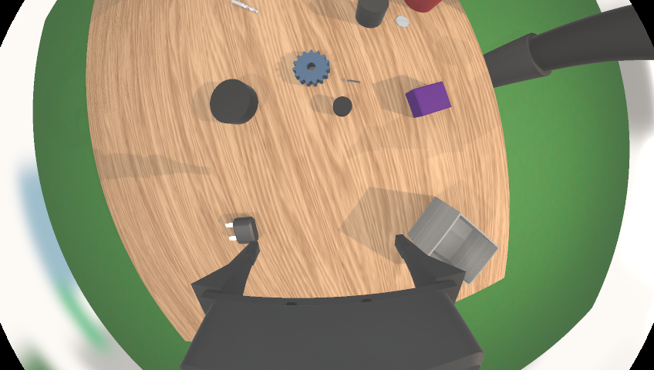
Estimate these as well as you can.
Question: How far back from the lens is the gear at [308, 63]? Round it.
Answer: 10 inches

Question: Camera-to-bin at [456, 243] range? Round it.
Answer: 13 inches

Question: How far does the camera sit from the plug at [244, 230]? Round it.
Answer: 12 inches

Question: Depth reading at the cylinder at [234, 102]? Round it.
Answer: 10 inches

